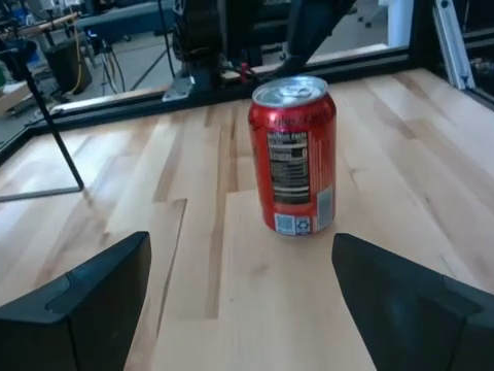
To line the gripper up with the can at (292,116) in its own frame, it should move 1.7 in to the right and 1.0 in up.
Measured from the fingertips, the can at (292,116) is 5.4 in away.
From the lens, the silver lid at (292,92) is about 9.3 in away.
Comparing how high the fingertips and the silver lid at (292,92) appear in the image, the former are lower.
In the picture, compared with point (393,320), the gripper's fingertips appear higher.
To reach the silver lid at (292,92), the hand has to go right.
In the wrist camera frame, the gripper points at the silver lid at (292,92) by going up.
